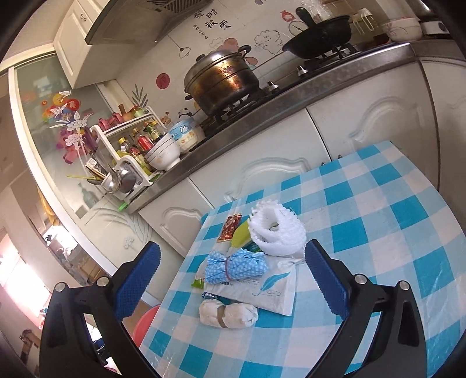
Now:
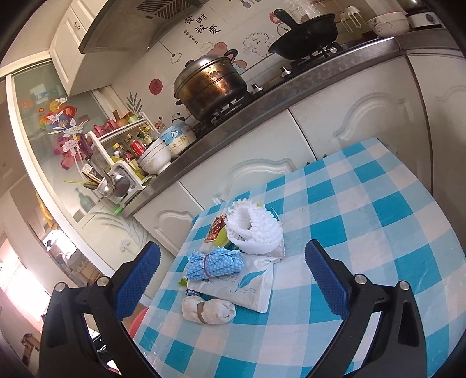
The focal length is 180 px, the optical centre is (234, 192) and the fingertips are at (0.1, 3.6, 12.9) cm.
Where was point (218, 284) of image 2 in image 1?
[238, 287]
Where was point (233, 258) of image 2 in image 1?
[257, 260]
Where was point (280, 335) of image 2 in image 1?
[306, 337]
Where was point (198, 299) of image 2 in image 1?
[217, 303]
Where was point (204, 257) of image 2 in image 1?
[224, 259]
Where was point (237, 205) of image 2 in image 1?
[261, 205]
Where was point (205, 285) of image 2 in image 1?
[224, 288]
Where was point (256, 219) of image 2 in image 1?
[283, 220]
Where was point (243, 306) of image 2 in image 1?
[267, 309]
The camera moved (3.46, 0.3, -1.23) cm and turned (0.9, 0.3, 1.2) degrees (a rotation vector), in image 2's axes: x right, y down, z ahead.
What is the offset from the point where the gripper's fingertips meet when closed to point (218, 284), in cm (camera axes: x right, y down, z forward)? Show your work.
Same point in image 1: (238, 287)
Lens distortion: too large to triangulate
Depth by eye ≈ 25.9 cm
Right of the camera ≈ -2.6 cm
Down from the camera ≈ 14.6 cm
Offset = (right, down, depth) − fingertips = (-2.6, 14.6, 25.9) − (0.1, 3.6, 12.9) = (-2.7, 11.0, 13.0) cm
Between the fingers? no
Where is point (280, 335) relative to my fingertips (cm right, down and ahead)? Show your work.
Same point in image 1: (306, 337)
Lens distortion: too large to triangulate
Depth by eye ≈ 15.9 cm
Right of the camera ≈ 5.5 cm
Down from the camera ≈ 17.2 cm
Offset = (right, down, depth) − fingertips = (5.5, 17.2, 15.9) − (0.1, 3.6, 12.9) = (5.4, 13.6, 3.0) cm
Between the fingers? no
